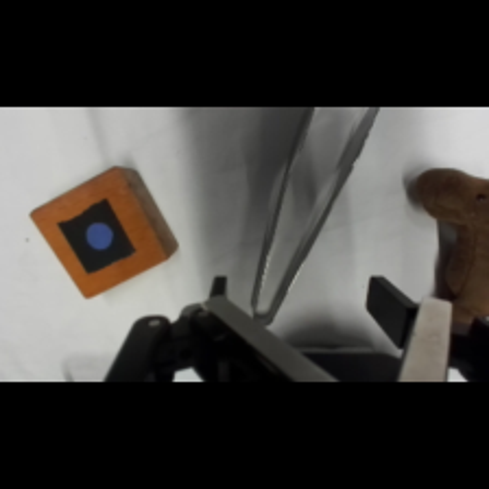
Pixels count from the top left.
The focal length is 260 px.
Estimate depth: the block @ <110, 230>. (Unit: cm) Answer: 23.1 cm
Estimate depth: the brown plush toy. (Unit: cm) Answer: 22.3 cm
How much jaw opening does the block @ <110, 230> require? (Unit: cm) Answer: 9.5 cm
